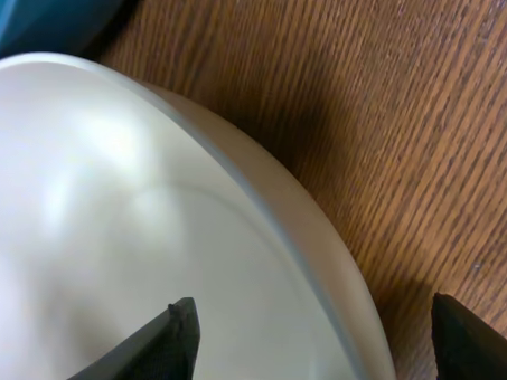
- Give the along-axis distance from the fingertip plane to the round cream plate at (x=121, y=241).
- 6.3 centimetres
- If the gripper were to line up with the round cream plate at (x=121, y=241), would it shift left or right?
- left
